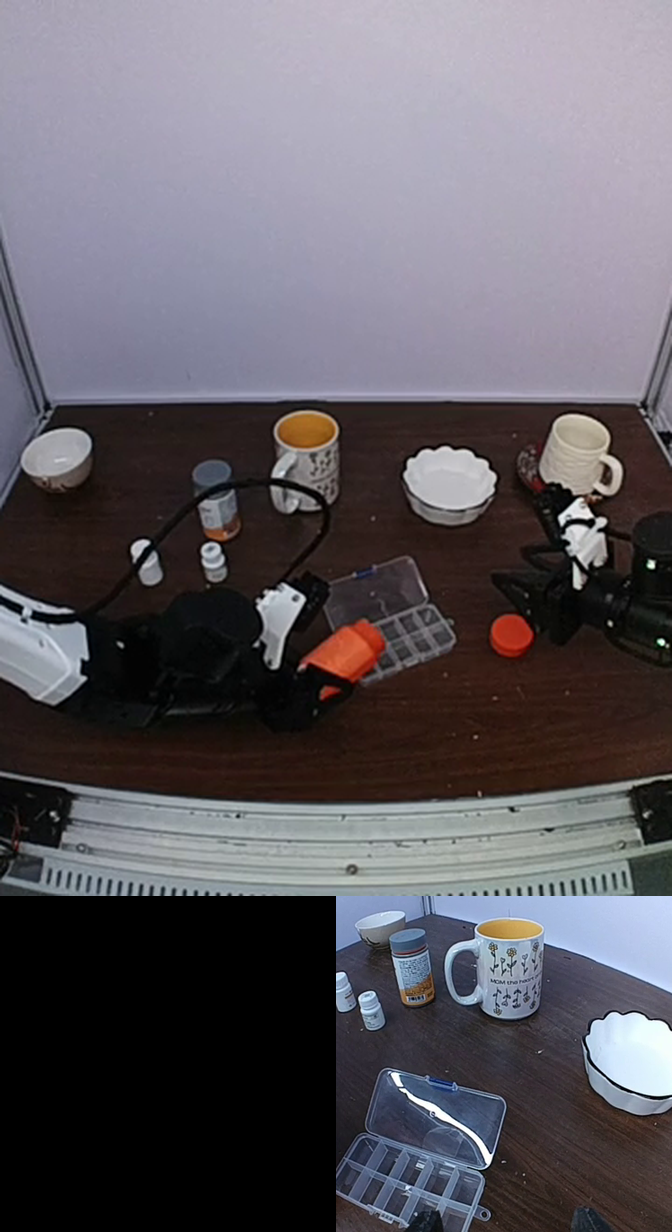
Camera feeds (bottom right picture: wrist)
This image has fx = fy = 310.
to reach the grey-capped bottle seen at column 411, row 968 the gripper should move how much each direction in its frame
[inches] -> 4.9 in to the left; 1.9 in up; 13.7 in forward
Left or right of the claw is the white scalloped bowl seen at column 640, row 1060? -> right
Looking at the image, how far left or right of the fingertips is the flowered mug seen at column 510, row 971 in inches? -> 0.3 in to the right
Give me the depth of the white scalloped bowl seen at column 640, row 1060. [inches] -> 13.4 in
